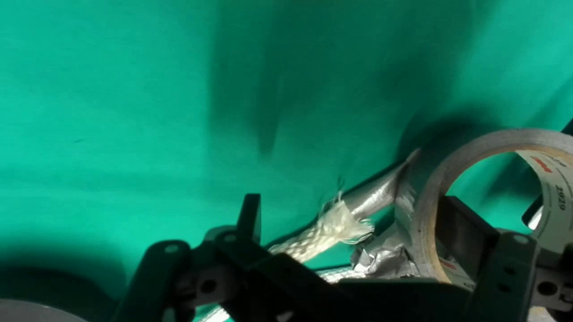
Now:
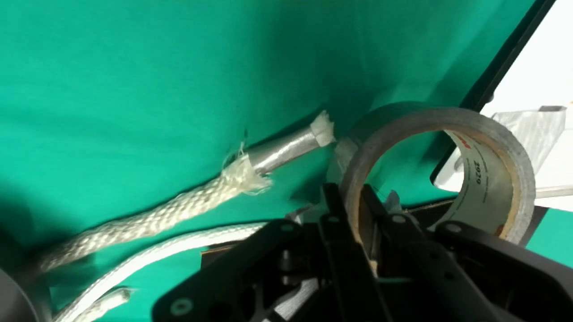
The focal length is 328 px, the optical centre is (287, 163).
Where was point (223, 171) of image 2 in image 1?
[319, 220]
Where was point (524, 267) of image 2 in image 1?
on the gripper
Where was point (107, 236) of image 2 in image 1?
hidden
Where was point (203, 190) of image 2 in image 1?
[298, 242]
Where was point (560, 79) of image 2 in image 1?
out of view
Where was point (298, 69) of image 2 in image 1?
[407, 117]
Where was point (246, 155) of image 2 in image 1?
[342, 202]
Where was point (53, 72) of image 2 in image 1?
[163, 138]
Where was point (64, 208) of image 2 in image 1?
hidden
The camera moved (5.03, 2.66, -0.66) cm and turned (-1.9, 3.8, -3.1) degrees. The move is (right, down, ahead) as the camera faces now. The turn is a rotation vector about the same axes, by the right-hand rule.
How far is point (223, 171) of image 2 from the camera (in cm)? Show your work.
Same point in image 1: (319, 220)
Lens distortion: small
With the camera's turn undone = (319, 220) rotated by (1.9, -3.8, 3.1) degrees = (294, 210)
Shift in x = 294 - 223 = 71 px
Pixels from centre = 294 - 287 = 7 px
Depth = (focal length × move right - pixels from centre × move ahead) / shift = (328 × 5.03 - 7 × (-0.66)) / 71 = (1649.84 - (-4.62)) / 71 = 1654.46 / 71 = 23.3 cm
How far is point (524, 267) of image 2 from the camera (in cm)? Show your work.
Same point in image 1: it moves with the camera, so can't triangulate
Depth by eye ≈ 9.9 cm
